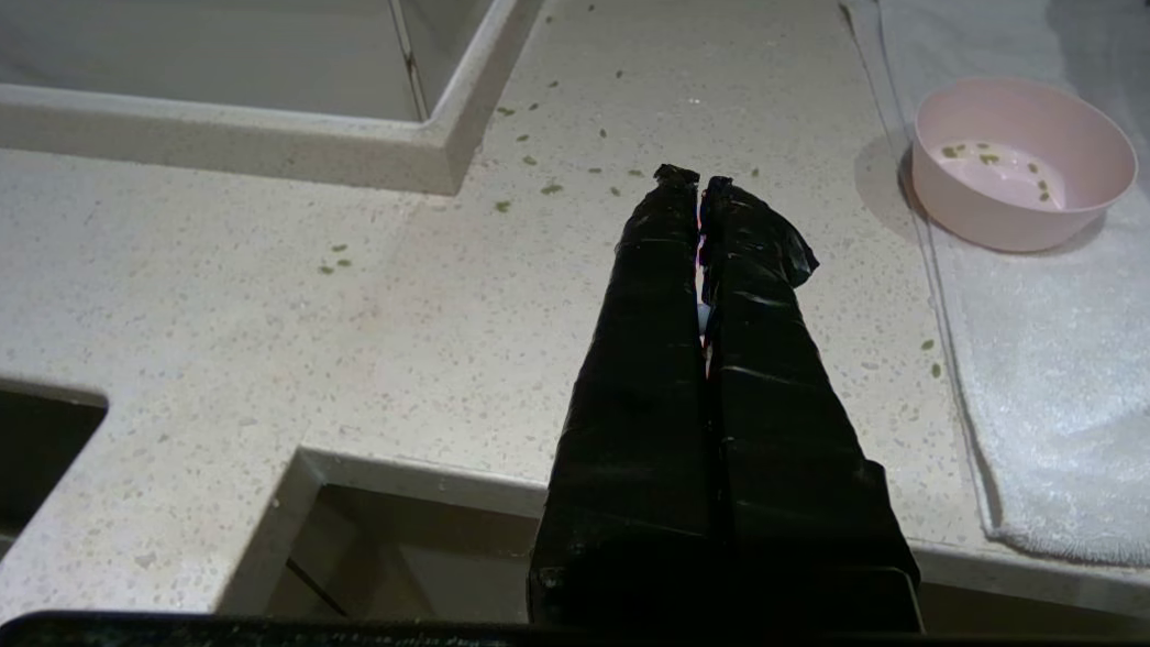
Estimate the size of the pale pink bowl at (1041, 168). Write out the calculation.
True span ≈ 12.1 cm
Endpoints: (913, 152), (1133, 180)
Span in the image = √((1133 − 913)² + (180 − 152)²) = 222 px
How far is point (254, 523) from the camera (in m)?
0.312
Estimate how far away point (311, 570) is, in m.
0.351
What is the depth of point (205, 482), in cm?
32.3
